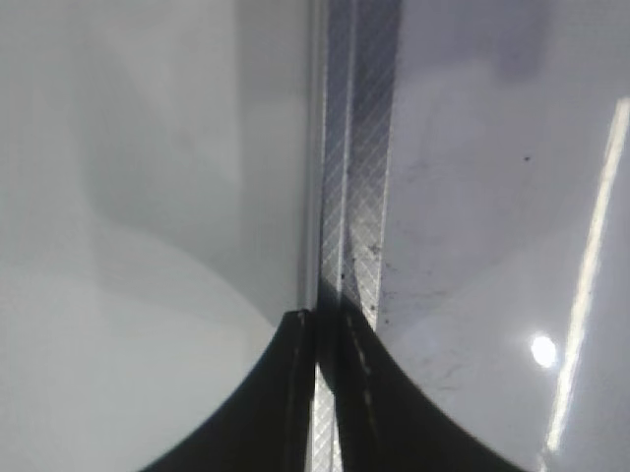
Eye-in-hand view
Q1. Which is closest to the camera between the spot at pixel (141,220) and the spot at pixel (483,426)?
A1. the spot at pixel (141,220)

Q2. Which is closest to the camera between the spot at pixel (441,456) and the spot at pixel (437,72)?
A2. the spot at pixel (441,456)

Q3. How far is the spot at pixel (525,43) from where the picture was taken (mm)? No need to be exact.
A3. around 112 millimeters

